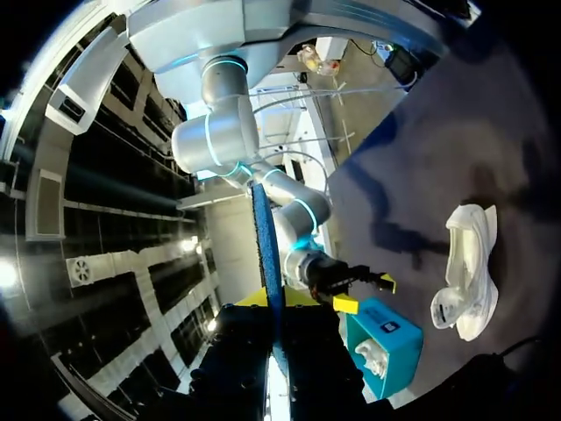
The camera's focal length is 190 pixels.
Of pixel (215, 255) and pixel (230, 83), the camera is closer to pixel (230, 83).
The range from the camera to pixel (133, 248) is 3.67 m.
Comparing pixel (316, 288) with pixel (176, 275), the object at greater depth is pixel (176, 275).
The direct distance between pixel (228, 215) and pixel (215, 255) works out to 1.73 m.
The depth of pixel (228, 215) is 6.97 m.
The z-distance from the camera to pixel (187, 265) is 6.13 m.
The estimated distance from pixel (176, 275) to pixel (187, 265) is 0.73 m.
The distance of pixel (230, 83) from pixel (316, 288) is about 0.47 m.
